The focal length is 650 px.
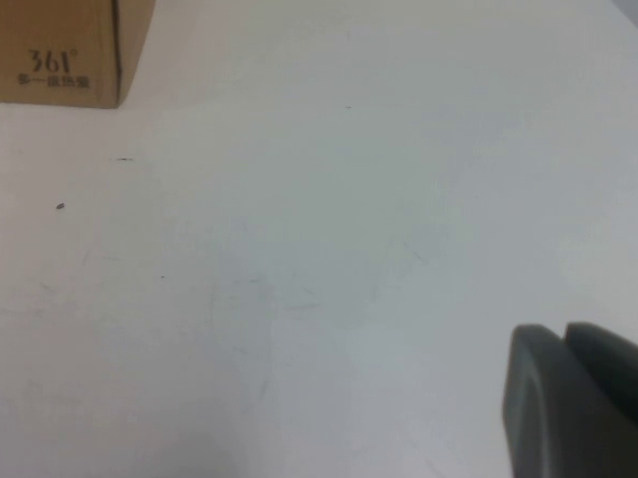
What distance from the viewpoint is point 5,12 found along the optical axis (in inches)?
13.96

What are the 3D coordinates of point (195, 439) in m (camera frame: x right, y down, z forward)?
(-0.054, 0.089, 0.288)

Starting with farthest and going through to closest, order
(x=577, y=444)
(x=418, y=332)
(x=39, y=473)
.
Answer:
(x=418, y=332), (x=39, y=473), (x=577, y=444)

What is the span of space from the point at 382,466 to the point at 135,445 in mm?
109

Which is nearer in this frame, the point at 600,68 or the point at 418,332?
the point at 418,332

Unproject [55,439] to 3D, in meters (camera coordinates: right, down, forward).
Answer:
(-0.112, 0.085, 0.278)

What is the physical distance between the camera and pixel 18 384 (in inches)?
11.53

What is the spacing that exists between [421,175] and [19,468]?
0.933 ft

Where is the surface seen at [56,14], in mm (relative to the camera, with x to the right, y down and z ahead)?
(-141, -121, 358)

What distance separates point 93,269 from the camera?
341mm

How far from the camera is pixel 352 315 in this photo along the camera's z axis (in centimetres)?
34.5

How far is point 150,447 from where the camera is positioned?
0.926ft

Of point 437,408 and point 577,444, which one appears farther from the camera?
point 437,408

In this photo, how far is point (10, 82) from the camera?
388 millimetres

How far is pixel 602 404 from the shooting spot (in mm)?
89

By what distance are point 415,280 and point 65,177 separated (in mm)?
209

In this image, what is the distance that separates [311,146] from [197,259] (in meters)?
0.12

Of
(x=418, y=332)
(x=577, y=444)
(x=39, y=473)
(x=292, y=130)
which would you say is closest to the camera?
(x=577, y=444)

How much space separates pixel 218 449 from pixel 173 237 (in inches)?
4.94

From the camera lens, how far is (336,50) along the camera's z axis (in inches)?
20.53

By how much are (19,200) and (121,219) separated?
2.21 inches

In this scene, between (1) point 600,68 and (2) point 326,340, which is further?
(1) point 600,68

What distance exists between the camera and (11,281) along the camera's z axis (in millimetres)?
329
